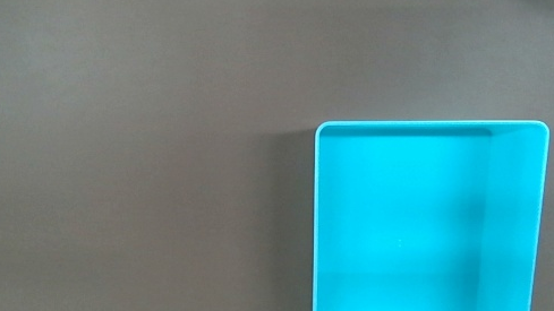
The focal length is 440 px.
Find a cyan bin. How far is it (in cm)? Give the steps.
Pixel: (429, 205)
Edges: (314, 258), (534, 261)
Apparent size = sqrt((534 - 314)**2 + (261 - 258)**2) = 220 px
Real size ~ 25.5 cm
Depth = focal length * real size / apparent size = 440 * 25.5 / 220 = 51.0 cm
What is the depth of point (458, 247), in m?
0.576
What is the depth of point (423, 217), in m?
0.570
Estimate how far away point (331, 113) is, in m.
0.549
